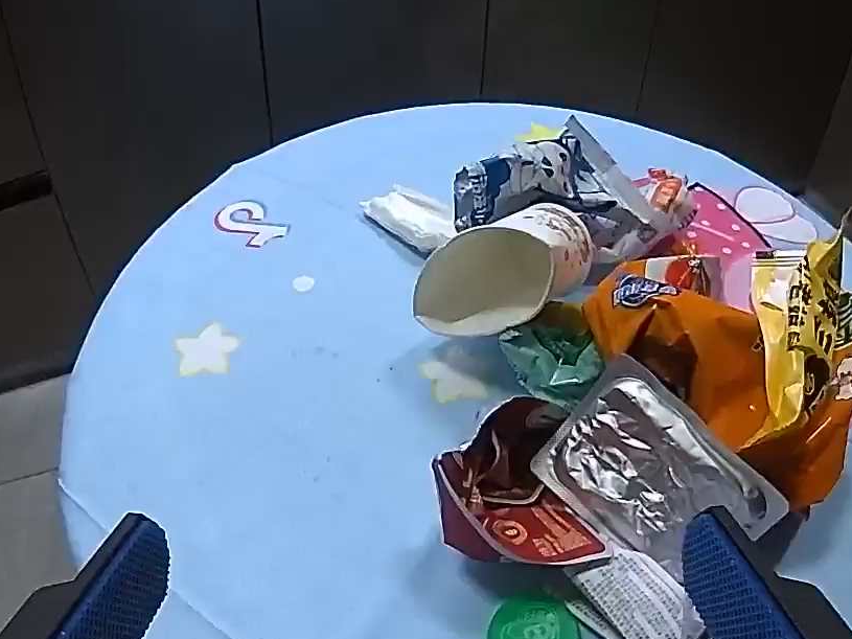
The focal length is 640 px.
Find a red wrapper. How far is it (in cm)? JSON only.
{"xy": [511, 501], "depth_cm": 26.9}
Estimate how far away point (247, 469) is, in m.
0.289
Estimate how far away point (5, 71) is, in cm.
64.6
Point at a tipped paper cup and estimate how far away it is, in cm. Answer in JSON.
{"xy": [501, 281], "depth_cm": 29.2}
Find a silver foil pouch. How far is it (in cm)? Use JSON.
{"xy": [647, 459], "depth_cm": 25.4}
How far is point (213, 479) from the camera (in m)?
0.284
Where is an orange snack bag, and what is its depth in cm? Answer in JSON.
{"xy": [720, 375], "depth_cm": 23.8}
